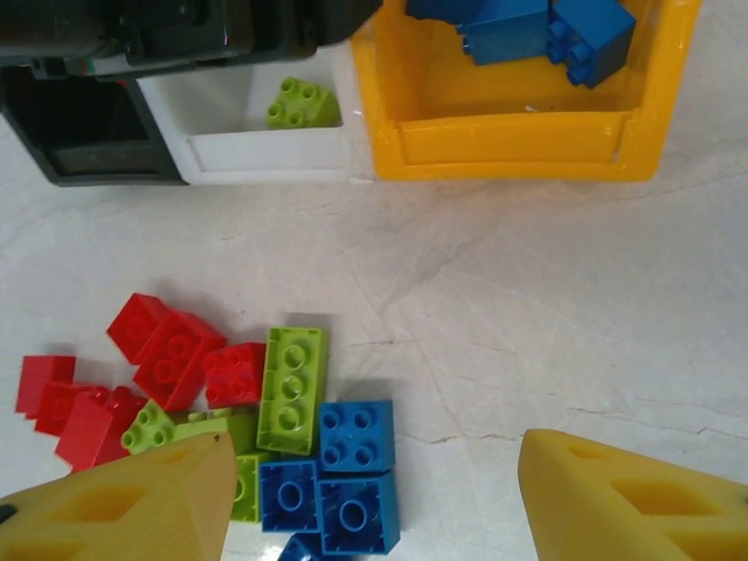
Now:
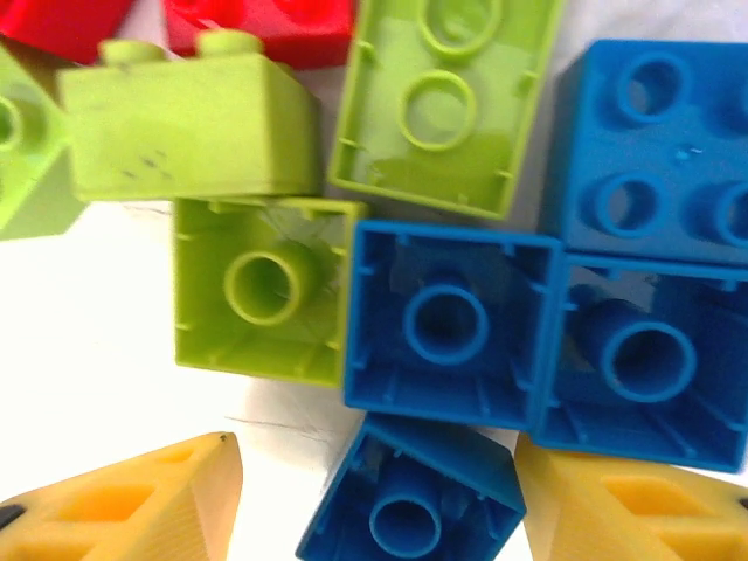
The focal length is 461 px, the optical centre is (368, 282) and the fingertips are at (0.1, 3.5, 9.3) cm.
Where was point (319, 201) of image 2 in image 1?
[247, 457]
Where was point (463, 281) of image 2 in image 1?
[297, 480]
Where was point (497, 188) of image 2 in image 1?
[307, 444]
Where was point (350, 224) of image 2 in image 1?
[256, 464]
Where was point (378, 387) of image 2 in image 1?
[272, 524]
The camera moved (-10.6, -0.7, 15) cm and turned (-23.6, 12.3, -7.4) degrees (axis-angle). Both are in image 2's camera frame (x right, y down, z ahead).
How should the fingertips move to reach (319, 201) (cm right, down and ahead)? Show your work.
Same point in image 1: (247, 457)
Lens distortion: small
Without the rotation = (247, 457) rotated by (23.6, -12.3, 7.4) degrees = (133, 241)
Parallax in x = 133 - 319 = -186 px
Pixels from centre = 133 - 368 = -235 px
Depth = (focal length × move right - pixels from centre × move ahead) / parallax = (461 × (-10.6) - (-235) × 15) / (-186) = (-4886.6 - (-3525)) / (-186) = -1361.6 / (-186) = 7.3 cm
Right of the camera = (x - centre x) × depth / focal length = (319 - 368) × 7.3 / 461 = -0.8 cm
Down from the camera = (y - centre y) × depth / focal length = (201 - 282) × 7.3 / 461 = -1.3 cm
From the fingertips = (right, down, depth) - fingertips = (-0.8, -1.3, 7.3) - (0.1, 3.5, 9.3) = (-0.9, -4.8, -2.0) cm
If I closed now, would that point be between the fingertips? no
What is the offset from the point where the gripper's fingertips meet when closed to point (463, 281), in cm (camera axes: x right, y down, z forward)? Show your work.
Same point in image 1: (297, 480)
Lens distortion: small
Without the rotation = (297, 480) rotated by (23.6, -12.3, 7.4) degrees = (187, 268)
Parallax in x = 187 - 463 = -276 px
Pixels from centre = 187 - 368 = -181 px
Depth = (focal length × move right - pixels from centre × move ahead) / parallax = (461 × (-10.6) - (-181) × 15) / (-276) = (-4886.6 - (-2715)) / (-276) = -2171.6 / (-276) = 7.9 cm
Right of the camera = (x - centre x) × depth / focal length = (463 - 368) × 7.9 / 461 = 1.6 cm
Down from the camera = (y - centre y) × depth / focal length = (281 - 282) × 7.9 / 461 = 0.0 cm
From the fingertips = (right, down, depth) - fingertips = (1.6, 0.0, 7.9) - (0.1, 3.5, 9.3) = (1.5, -3.5, -1.4) cm
If I closed now, would that point be between the fingertips? no
